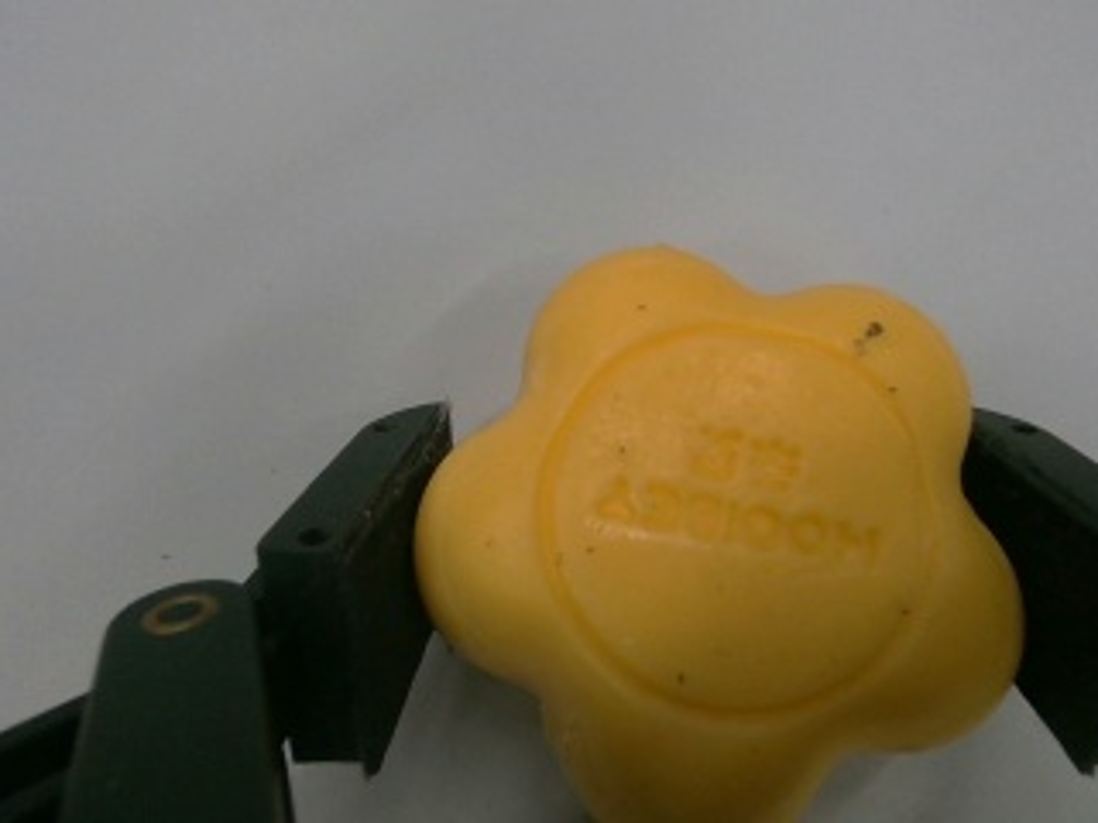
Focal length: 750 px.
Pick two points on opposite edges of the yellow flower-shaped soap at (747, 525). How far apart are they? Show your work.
Actual size ~ 5.1 cm
Edges: (429, 607), (958, 472)
Size in pixels = sqrt((958 - 429)**2 + (607 - 472)**2) = 546 px
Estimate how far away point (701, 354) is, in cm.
6.6
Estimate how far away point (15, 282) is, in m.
0.115
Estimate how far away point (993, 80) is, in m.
0.129
